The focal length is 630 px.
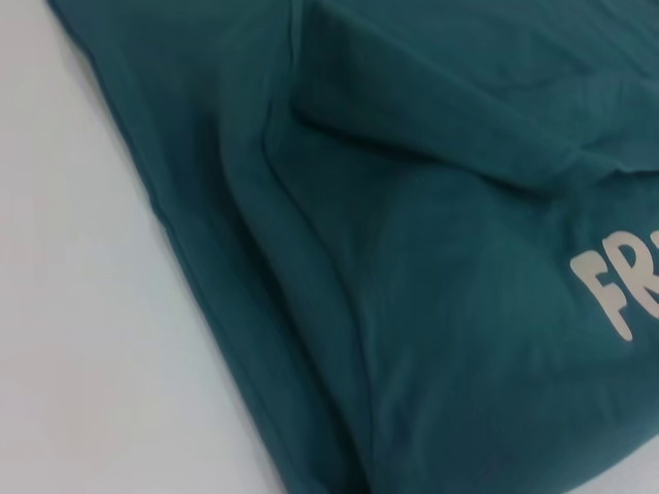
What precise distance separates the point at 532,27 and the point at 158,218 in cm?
32.7

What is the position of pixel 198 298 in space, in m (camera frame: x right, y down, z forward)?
(-0.046, 0.018, 0.231)

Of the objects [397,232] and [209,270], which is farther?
[397,232]

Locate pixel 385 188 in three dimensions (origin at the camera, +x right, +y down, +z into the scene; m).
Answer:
(0.030, -0.030, 0.301)

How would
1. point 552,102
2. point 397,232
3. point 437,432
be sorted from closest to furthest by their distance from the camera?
point 437,432 → point 397,232 → point 552,102

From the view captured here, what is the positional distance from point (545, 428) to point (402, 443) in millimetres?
67

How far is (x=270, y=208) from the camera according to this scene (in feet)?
0.879

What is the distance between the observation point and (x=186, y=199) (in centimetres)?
24.8

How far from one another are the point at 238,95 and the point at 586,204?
0.663 feet

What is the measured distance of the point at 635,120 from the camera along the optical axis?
1.398 ft

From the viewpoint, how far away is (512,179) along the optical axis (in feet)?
1.103

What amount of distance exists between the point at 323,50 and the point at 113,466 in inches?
7.53

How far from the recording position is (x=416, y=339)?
0.848ft

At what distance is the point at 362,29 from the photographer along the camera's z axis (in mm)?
274

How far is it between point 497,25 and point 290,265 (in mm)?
271

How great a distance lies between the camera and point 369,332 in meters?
0.251

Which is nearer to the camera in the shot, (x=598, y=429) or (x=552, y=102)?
(x=598, y=429)

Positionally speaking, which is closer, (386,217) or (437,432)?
(437,432)

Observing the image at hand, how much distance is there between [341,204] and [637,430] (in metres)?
0.163

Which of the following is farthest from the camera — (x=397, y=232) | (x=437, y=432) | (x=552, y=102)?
(x=552, y=102)

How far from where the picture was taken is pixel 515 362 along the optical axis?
27.1cm

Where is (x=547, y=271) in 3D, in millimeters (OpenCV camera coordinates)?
(111, 10, 312)

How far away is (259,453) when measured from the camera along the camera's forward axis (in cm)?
21.2
